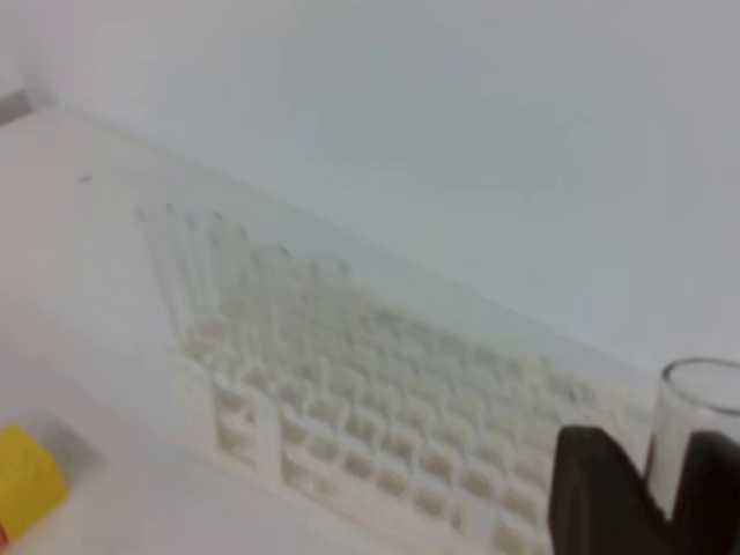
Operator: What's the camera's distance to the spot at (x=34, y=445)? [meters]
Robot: 0.357
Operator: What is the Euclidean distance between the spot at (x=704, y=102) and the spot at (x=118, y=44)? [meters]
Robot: 0.475
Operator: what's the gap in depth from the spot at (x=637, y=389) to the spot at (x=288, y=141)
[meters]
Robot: 0.089
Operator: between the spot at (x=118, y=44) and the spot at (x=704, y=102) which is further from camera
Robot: spot at (x=118, y=44)
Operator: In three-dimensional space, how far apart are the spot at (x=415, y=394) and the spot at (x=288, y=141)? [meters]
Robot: 0.273
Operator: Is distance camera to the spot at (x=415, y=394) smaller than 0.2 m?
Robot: No
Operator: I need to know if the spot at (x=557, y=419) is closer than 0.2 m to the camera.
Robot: No
